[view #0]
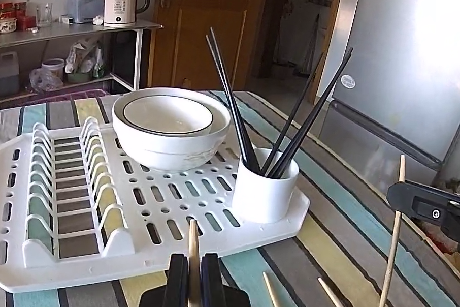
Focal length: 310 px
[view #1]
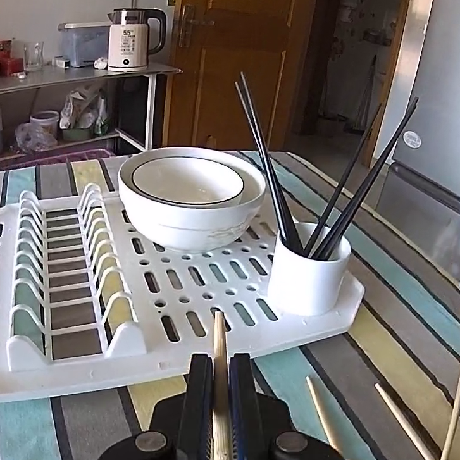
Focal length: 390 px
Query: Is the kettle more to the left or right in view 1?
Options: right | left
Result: left
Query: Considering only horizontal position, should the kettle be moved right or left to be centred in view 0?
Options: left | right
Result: right
